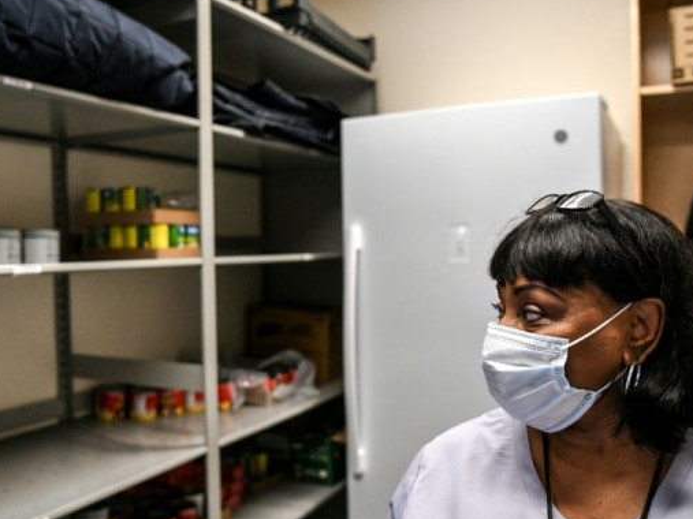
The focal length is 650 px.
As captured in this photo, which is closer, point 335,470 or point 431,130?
point 431,130

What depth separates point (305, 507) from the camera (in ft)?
8.17

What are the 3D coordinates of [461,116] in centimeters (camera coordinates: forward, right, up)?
(218, 38, 47)

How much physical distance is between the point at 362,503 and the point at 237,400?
23.2 inches

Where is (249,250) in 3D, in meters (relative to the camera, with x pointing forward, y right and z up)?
(3.08, -0.46, 0.04)

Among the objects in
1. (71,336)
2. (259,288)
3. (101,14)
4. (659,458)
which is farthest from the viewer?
(259,288)

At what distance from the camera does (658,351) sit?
114 centimetres

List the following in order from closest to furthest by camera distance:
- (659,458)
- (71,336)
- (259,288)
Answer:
(659,458)
(71,336)
(259,288)

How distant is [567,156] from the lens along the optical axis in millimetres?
2039

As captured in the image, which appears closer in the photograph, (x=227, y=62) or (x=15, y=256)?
(x=15, y=256)

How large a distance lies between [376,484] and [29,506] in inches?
48.3

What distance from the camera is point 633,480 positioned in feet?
3.53

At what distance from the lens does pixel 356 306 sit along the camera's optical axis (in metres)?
2.36

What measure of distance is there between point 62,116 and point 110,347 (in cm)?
89

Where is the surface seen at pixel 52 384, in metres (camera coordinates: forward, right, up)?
(2.11, -0.97, -0.41)

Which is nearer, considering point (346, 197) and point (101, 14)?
point (101, 14)

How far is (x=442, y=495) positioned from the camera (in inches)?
45.6

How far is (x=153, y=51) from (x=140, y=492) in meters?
1.47

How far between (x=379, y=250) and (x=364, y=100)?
98cm

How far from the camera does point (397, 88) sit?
3.00m

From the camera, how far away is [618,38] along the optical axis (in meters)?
2.60

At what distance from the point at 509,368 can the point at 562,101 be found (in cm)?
121

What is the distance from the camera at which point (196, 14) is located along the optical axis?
6.23 ft
